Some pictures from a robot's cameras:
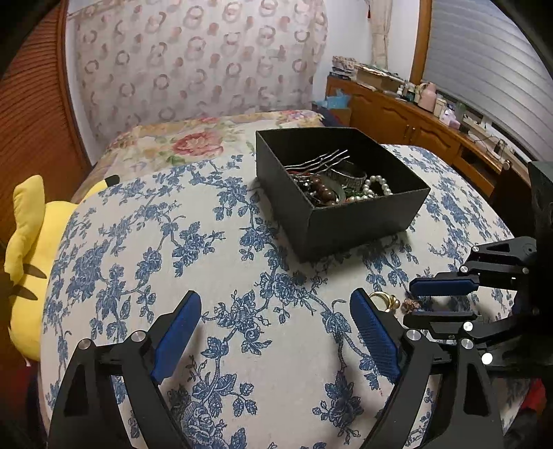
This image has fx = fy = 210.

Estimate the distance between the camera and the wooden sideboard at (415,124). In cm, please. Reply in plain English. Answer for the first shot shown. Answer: The camera is 107.6 cm from the wooden sideboard at (415,124).
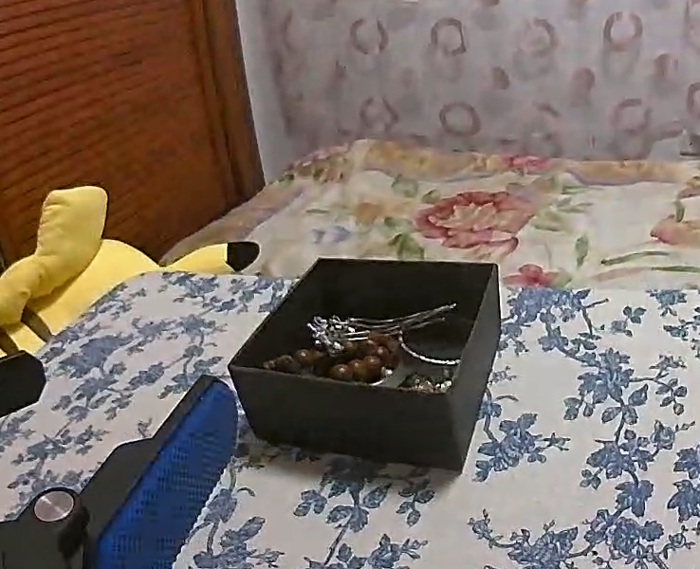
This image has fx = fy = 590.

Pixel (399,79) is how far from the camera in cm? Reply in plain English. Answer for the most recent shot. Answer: I'd say 217.8 cm.
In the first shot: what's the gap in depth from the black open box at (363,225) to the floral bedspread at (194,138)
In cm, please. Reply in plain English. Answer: That's about 80.2 cm.
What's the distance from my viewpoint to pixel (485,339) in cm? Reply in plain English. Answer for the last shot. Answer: Approximately 33.3 cm.
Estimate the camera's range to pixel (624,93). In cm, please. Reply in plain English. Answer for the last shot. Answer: Around 186.9 cm.
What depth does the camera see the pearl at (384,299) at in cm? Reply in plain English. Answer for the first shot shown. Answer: 14.3 cm, roughly.
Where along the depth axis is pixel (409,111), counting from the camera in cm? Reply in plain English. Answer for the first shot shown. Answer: It's roughly 107.4 cm from the lens.
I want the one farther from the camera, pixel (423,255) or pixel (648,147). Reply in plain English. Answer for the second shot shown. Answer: The farther one is pixel (648,147).
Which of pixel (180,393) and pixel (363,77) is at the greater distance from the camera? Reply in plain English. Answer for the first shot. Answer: That's pixel (363,77).
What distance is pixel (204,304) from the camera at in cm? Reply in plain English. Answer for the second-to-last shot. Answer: The camera is 13.8 cm from pixel (204,304).
